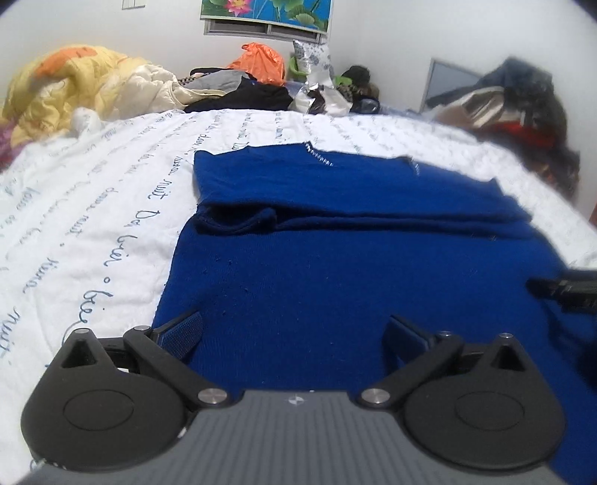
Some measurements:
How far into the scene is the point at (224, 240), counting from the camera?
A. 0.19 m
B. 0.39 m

A

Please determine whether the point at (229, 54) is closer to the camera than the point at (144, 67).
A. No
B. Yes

A

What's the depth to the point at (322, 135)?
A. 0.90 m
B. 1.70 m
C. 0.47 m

C

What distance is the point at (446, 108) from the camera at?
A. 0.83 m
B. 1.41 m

B

